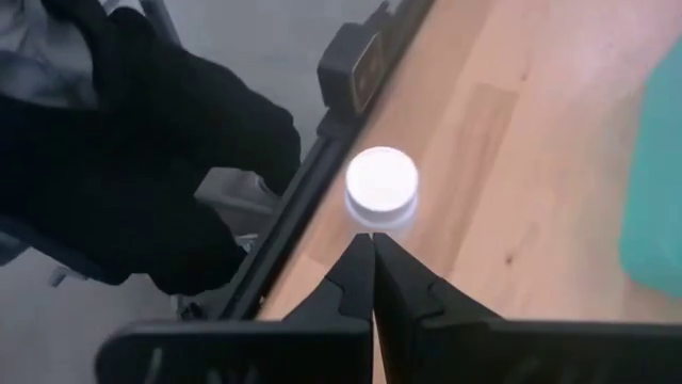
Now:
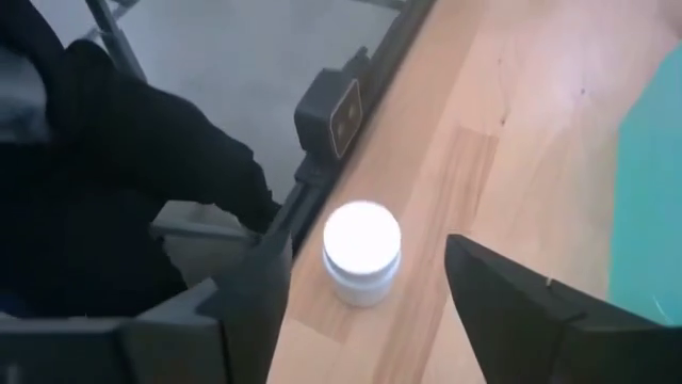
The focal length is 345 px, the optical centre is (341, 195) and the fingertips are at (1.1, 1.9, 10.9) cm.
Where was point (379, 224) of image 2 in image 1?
[398, 166]
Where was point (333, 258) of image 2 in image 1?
[355, 197]
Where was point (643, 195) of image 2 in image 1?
[660, 145]
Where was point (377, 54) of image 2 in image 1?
[400, 9]
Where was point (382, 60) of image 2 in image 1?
[404, 14]
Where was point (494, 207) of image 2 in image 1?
[512, 158]
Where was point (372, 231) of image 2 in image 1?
[392, 174]
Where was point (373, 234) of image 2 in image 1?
[393, 176]
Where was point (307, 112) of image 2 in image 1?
[329, 66]
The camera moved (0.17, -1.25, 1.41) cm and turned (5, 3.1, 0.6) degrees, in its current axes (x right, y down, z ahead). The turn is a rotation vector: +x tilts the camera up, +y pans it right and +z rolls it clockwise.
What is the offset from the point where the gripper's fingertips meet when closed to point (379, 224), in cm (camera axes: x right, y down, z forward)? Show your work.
Same point in image 1: (398, 166)
Lens distortion: small
Corrected for the turn = (398, 166) rotated by (-5, -3.1, -0.6) degrees = (379, 196)
Parallax in y = 196 - 224 = -28 px
Pixels from centre = 196 - 195 = 1 px
Depth = (focal length × move down - pixels from centre × move ahead) / parallax = (345 × (-1.25) - 1 × 1.41) / (-28) = (-431.25 - 1.41) / (-28) = -432.66 / (-28) = 15.5 cm
Right of the camera = (x - centre x) × depth / focal length = (379 - 341) × 15.5 / 345 = 1.7 cm
Down from the camera = (y - centre y) × depth / focal length = (224 - 195) × 15.5 / 345 = 1.3 cm
Offset = (right, down, depth) - fingertips = (1.7, 1.3, 15.5) - (1.1, 1.9, 10.9) = (0.6, -0.6, 4.6) cm
Would closing now pinch that exact spot? no
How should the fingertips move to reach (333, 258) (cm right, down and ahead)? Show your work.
Same point in image 1: (355, 197)
Lens distortion: small
Corrected for the turn = (355, 197) rotated by (-5, -3.1, -0.6) degrees = (337, 227)
Parallax in y = 227 - 258 = -31 px
Pixels from centre = 227 - 195 = 32 px
Depth = (focal length × move down - pixels from centre × move ahead) / parallax = (345 × (-1.25) - 32 × 1.41) / (-31) = (-431.25 - 45.12) / (-31) = -476.37 / (-31) = 15.4 cm
Right of the camera = (x - centre x) × depth / focal length = (333 - 341) × 15.4 / 345 = -0.4 cm
Down from the camera = (y - centre y) × depth / focal length = (258 - 195) × 15.4 / 345 = 2.8 cm
Offset = (right, down, depth) - fingertips = (-0.4, 2.8, 15.4) - (1.1, 1.9, 10.9) = (-1.5, 0.9, 4.5) cm
Would closing now pinch that exact spot? no
